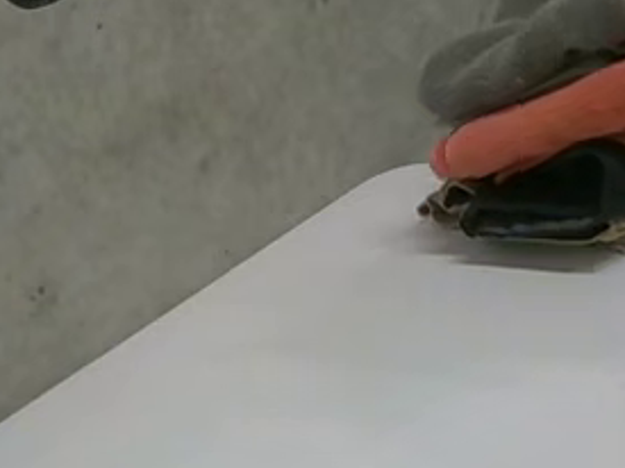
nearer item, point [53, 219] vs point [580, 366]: point [580, 366]
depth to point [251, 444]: 562 millimeters
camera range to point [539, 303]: 599 millimeters
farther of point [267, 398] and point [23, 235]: point [23, 235]
